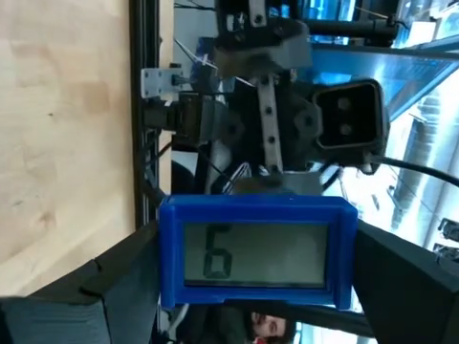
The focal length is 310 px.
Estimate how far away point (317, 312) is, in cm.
60.4
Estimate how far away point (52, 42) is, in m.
0.365
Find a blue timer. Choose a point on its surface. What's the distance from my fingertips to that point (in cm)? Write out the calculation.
Where the fingertips would meet: pixel (252, 229), depth: about 11.0 cm
Blue timer: pixel (256, 250), depth: about 10.0 cm
Ahead = object depth - fingertip depth = 10.0 - 11.0 = -1.0 cm
Right of the fingertips: about 0.1 cm
Down from the fingertips: about 0.5 cm
Straight-line distance = sqrt(ahead^2 + right^2 + down^2) = sqrt((-1.0)^2 + 0.1^2 + 0.5^2) = 1.1 cm
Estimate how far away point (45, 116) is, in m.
0.372
